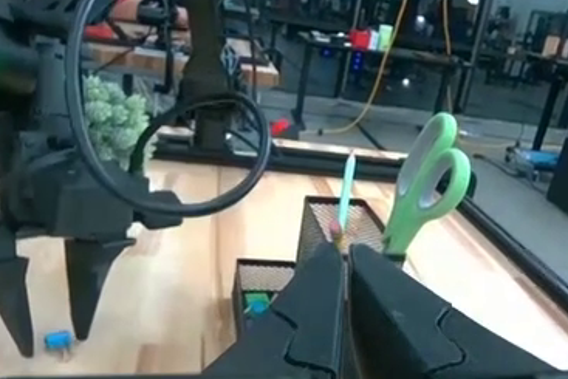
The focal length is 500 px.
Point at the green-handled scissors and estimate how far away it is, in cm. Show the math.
Location: (435, 160)
Edge pixels: (394, 253), (456, 138)
Size in pixels = √((456 − 394)² + (253 − 138)²) = 131 px
Real size ≈ 8.7 cm
Distance = focal length × real size ÷ size in pixels = 500 × 8.7 ÷ 131 = 33.2 cm
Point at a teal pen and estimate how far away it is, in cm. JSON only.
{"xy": [352, 163], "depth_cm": 41.1}
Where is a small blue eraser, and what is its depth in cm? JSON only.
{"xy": [56, 338], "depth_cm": 34.4}
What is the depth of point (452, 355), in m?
0.061
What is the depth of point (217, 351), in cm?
36.9
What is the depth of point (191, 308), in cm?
41.2
